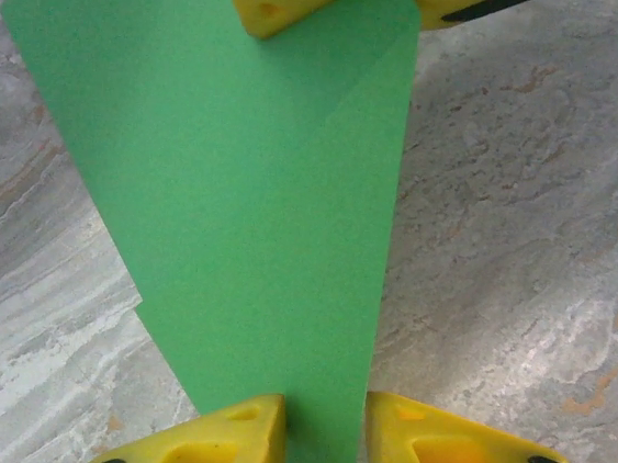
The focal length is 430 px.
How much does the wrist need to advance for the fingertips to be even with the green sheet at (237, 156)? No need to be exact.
About 3 cm along the axis.
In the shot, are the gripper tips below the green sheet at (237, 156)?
Yes.
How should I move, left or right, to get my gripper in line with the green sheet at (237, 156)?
I'm going with left.
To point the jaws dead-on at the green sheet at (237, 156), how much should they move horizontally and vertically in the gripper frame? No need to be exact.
It's 2 cm left and 5 cm up.
